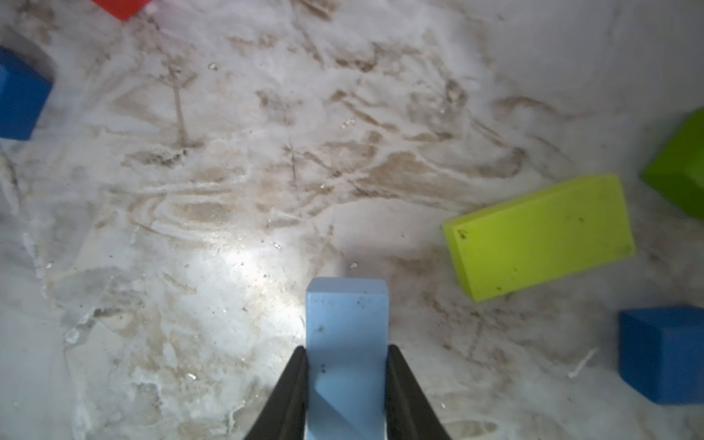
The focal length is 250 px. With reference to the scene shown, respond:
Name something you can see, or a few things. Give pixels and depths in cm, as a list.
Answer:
- lime green brick (541, 236): 9.3 cm
- light blue brick (346, 316): 8.5 cm

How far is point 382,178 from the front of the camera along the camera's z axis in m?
0.109

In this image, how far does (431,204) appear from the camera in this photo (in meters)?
0.108

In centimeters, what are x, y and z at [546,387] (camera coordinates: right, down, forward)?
(9.2, 7.3, 11.3)

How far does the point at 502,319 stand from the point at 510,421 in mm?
48

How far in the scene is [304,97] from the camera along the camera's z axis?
10.8cm

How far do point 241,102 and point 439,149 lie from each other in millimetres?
89

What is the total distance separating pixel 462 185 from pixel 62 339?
0.214 m

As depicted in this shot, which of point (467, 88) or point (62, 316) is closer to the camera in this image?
point (467, 88)

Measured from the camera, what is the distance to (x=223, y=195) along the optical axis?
11.5 cm

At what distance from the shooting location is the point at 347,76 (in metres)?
0.105

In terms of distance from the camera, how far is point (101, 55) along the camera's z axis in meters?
0.112

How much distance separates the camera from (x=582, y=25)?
97 mm

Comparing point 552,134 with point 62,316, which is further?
point 62,316

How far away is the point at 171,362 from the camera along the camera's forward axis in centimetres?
12.6

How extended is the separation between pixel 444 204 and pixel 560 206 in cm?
4.0

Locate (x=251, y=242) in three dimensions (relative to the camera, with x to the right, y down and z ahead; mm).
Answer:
(-45, 11, 116)
